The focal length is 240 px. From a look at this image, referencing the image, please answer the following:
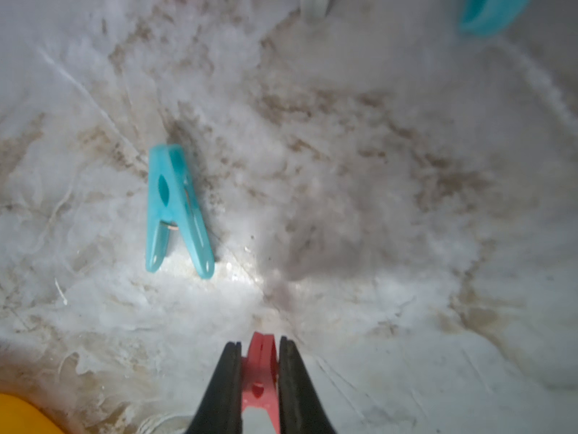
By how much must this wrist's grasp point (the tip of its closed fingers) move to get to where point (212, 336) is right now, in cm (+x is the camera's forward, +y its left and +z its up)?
(3.7, 3.3, -1.2)

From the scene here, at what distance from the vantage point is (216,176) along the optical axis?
0.325ft

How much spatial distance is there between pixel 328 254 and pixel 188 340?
0.095 m

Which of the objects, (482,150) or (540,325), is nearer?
(482,150)

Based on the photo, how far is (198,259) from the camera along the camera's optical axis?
10.0cm

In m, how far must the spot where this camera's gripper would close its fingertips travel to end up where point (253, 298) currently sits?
0.029

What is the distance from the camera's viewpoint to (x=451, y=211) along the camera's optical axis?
0.099 meters

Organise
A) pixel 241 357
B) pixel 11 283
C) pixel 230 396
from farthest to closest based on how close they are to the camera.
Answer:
pixel 11 283 > pixel 241 357 > pixel 230 396

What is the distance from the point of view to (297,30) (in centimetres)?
8.0

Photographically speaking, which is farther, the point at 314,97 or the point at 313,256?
the point at 313,256

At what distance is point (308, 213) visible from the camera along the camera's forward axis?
10.2cm

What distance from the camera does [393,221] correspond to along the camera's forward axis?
0.333ft

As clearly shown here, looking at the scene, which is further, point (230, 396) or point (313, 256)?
point (313, 256)

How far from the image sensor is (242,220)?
4.15 inches

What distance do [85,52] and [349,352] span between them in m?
0.169

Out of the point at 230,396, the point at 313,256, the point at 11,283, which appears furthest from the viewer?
the point at 11,283

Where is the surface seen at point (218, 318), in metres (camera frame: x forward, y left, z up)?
(0.127, 0.039, -0.051)

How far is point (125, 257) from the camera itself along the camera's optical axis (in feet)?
0.384

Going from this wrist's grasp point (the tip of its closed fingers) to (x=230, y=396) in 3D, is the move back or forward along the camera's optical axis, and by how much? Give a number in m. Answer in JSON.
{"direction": "back", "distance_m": 0.029}

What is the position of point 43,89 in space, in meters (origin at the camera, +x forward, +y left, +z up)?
(0.089, 0.102, 0.049)

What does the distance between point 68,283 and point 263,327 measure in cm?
11.4

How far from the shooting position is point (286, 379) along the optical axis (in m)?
0.073

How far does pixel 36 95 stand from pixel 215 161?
0.265ft

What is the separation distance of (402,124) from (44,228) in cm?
17.3

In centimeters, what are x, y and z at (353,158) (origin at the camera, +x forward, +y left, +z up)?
(9.4, -2.3, 2.0)

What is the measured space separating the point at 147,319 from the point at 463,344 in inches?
6.31

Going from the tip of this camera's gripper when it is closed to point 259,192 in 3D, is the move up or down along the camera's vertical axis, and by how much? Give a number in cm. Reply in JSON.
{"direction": "up", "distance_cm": 5.9}
